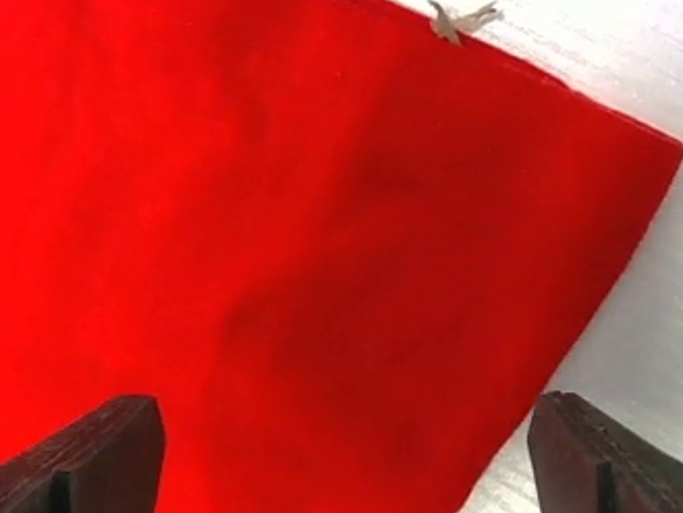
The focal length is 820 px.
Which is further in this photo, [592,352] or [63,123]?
[63,123]

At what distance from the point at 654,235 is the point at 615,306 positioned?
1.5cm

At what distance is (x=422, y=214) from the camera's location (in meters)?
0.15

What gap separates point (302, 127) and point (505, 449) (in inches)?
2.94

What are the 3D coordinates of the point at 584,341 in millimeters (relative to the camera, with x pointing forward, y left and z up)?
(151, -46, -16)

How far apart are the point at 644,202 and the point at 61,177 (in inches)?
4.66

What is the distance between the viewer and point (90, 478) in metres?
0.10

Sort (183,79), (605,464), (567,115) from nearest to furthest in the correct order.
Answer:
(605,464), (567,115), (183,79)

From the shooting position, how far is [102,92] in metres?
0.17

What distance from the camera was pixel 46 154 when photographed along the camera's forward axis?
0.18 metres

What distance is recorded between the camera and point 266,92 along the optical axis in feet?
0.52

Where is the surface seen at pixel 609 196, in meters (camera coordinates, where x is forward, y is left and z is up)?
(0.144, -0.048, 0.011)

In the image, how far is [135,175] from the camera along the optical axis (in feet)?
0.56

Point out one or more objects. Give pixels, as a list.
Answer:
- small pale thread [451, 19]

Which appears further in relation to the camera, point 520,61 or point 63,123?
point 63,123

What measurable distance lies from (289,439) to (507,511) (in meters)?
0.05

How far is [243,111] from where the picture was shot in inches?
6.35

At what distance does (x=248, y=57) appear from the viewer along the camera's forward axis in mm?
159
